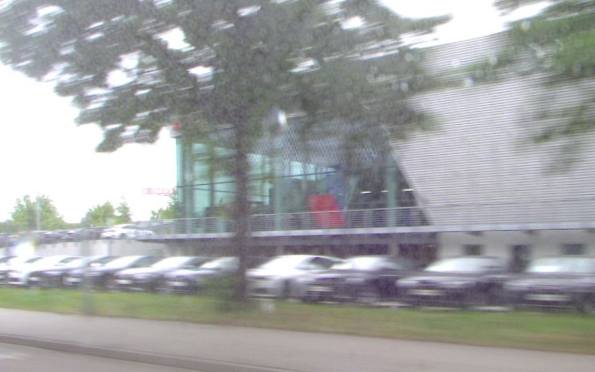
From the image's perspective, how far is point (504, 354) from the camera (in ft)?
23.5

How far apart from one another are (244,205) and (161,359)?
188 inches

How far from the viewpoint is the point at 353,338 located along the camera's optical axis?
8.71 m

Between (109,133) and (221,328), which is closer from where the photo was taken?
(221,328)

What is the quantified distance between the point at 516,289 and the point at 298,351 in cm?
562

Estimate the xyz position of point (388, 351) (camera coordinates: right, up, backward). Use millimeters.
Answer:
(1257, -2197, -7719)

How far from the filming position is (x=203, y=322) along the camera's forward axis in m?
11.2

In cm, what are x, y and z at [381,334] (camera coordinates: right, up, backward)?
(134, -225, -894)

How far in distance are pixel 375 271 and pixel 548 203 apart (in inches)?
574

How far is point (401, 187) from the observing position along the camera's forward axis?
2105 inches

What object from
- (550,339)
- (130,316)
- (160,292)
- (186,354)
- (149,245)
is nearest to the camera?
(550,339)

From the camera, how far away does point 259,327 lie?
10.3 metres

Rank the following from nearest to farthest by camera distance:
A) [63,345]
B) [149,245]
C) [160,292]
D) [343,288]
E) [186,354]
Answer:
[186,354] < [63,345] < [343,288] < [160,292] < [149,245]

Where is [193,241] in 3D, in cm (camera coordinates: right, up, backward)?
(-705, -374, -4115)

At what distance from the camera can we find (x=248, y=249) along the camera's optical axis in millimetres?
12495

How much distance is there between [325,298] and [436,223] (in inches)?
652

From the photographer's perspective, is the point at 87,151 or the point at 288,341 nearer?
the point at 288,341

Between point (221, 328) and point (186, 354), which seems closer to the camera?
point (186, 354)

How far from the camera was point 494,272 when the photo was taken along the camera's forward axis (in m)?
13.4

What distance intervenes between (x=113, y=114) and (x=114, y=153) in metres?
4.36

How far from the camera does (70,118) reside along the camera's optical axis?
1559 centimetres

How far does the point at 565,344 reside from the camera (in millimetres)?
7372

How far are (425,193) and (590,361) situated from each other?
23.7 meters
